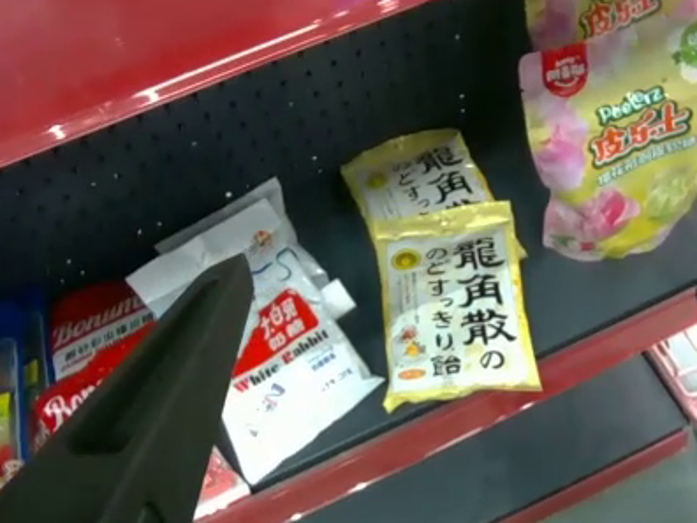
- If the two vertical halves of the frame changed places, would the red shelf lip be found to the right of the centre line?
- yes
- Trimming one side off the image so that the red shelf lip is cut out, which side goes, the right or left?
- left
